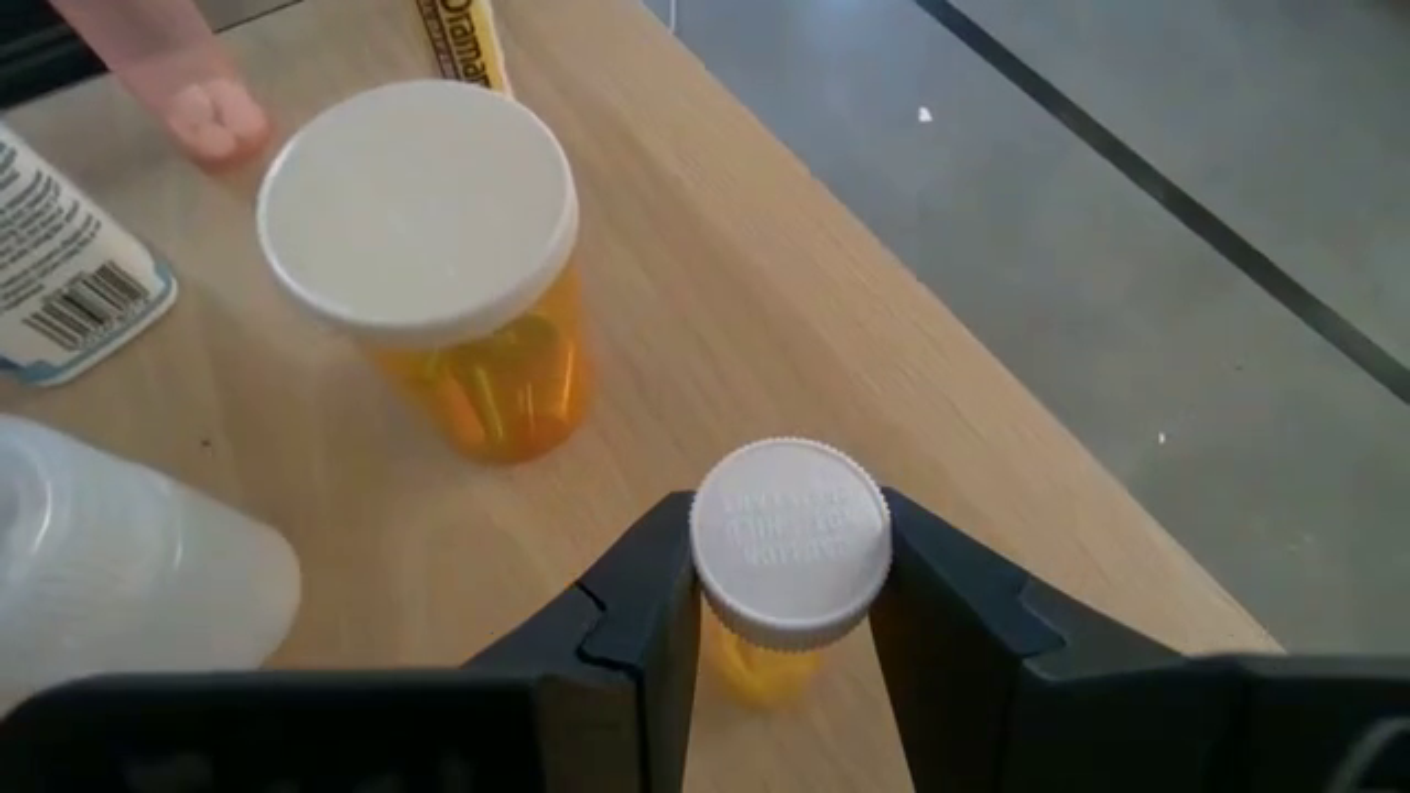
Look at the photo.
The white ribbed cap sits 9 centimeters from the camera.
